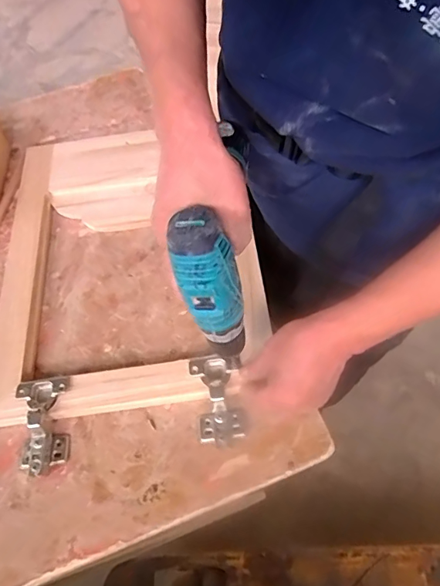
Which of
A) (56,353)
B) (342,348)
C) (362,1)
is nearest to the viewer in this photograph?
(362,1)

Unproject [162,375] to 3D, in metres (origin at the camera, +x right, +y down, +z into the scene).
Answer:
(-0.069, 0.098, 0.520)

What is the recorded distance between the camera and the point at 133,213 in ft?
2.24

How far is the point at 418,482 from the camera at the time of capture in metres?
1.18

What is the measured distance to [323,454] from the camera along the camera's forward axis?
47.2 centimetres

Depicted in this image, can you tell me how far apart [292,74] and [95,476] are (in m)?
0.44

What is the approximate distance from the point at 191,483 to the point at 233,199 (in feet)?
1.01

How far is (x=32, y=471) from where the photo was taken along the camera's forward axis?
0.47 metres

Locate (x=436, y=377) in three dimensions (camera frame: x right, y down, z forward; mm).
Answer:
(640, 250, 1289)

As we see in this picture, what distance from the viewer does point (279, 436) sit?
485 millimetres

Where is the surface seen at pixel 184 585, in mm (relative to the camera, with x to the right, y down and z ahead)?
(-83, 691, 1029)

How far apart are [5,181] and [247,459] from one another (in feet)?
1.96

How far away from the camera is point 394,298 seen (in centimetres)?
40.5

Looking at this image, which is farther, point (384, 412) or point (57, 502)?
point (384, 412)

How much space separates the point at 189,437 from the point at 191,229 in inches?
10.67

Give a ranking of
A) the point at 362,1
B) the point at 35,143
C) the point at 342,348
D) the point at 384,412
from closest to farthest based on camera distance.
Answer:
the point at 362,1 < the point at 342,348 < the point at 35,143 < the point at 384,412

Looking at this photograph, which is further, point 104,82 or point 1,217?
point 104,82

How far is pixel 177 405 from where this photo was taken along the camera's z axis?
0.52 meters

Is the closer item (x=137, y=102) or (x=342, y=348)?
(x=342, y=348)

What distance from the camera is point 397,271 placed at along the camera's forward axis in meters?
0.41

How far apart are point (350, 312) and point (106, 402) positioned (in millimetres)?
298

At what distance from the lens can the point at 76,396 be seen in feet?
1.68

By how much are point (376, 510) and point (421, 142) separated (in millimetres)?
1115
